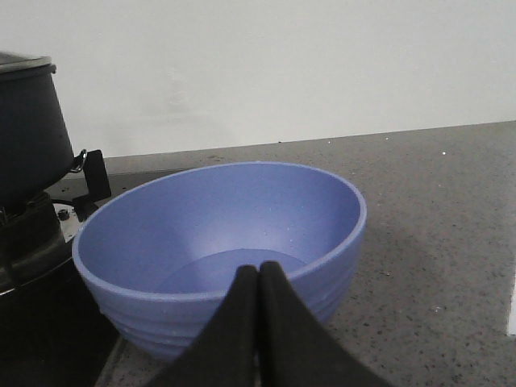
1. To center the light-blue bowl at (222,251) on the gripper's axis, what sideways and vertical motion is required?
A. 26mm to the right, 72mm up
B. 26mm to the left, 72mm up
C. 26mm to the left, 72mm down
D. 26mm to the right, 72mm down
C.
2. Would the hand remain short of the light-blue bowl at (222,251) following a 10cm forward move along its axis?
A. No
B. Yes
B.
